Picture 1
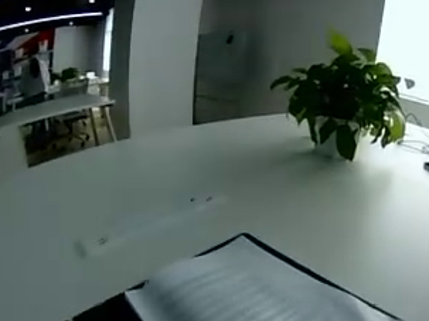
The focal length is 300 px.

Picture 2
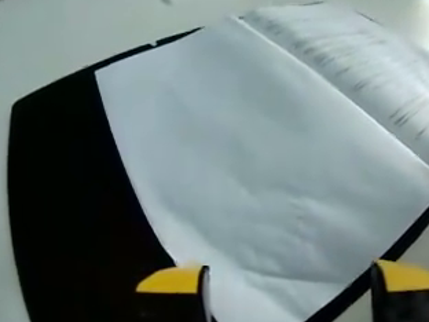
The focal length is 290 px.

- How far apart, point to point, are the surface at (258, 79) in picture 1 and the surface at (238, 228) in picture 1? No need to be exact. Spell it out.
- two hundred ninety centimetres
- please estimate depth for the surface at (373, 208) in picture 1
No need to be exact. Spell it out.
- fifty-four centimetres
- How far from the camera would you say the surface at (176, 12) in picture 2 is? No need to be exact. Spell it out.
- thirty-eight centimetres
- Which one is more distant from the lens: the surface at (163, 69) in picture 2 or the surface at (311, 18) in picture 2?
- the surface at (311, 18) in picture 2
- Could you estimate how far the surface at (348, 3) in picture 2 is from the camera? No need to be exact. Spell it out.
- thirty-nine centimetres
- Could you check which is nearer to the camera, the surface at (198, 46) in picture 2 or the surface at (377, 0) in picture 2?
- the surface at (198, 46) in picture 2
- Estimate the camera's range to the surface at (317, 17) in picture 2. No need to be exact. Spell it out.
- thirty-three centimetres
